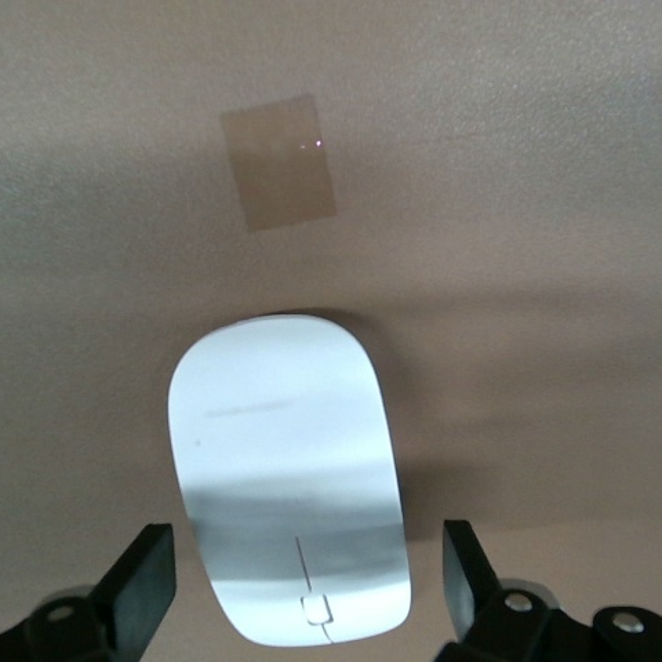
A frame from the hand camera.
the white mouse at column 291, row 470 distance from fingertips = 1.4 inches
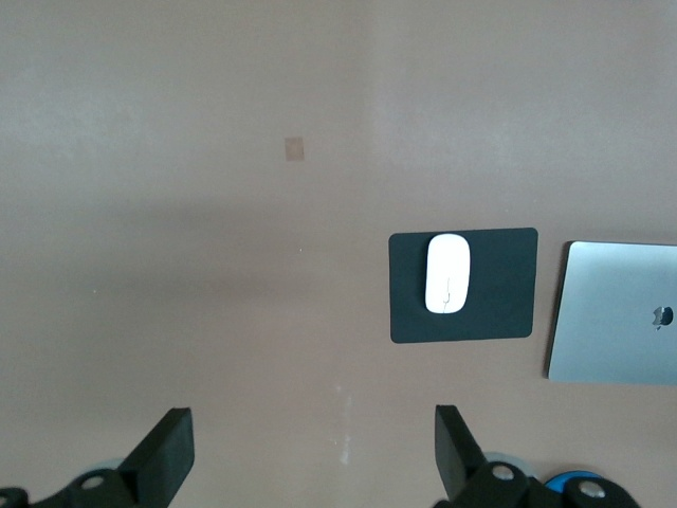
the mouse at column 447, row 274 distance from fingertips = 17.2 inches
